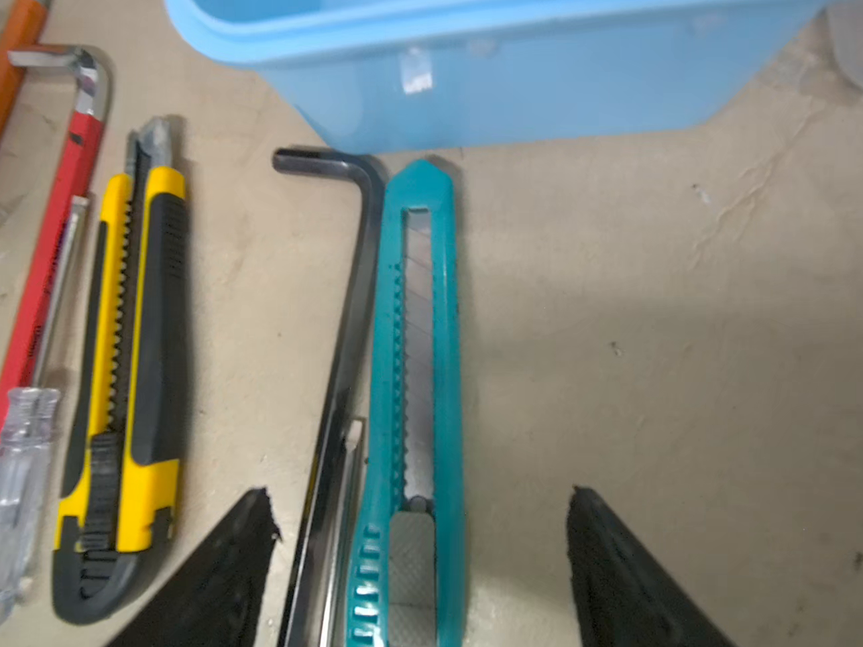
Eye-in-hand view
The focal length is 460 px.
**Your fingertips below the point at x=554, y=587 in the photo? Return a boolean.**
False

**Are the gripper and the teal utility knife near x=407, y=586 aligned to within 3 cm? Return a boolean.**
False

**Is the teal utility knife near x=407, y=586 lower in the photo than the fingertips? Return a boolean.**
True

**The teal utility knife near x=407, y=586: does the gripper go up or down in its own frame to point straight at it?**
Down

